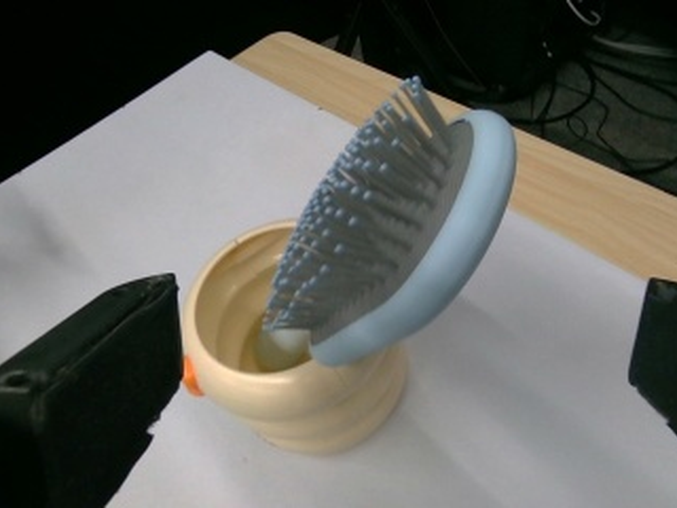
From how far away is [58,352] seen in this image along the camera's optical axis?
6.2cm

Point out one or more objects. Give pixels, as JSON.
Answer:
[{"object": "brush", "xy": [409, 231]}]

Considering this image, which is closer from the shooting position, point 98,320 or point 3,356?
point 98,320

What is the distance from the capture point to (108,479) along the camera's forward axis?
68mm

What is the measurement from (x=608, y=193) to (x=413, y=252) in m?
0.302

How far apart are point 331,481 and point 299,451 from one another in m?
0.024

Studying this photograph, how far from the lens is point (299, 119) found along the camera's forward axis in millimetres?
445

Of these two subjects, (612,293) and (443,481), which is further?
(612,293)

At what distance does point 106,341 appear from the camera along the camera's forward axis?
2.60 inches

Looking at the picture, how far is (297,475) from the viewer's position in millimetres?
258

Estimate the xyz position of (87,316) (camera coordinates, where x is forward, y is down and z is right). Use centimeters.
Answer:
(7.1, 0.9, -3.8)

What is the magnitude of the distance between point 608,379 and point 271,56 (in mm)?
499

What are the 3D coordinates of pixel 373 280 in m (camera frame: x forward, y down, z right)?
(0.128, 0.007, 0.010)

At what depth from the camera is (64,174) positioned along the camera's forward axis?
1.530ft

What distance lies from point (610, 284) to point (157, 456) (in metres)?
0.298

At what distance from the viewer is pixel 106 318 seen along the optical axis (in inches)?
2.76

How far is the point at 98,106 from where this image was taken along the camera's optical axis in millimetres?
973

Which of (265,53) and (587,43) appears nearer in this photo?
(265,53)
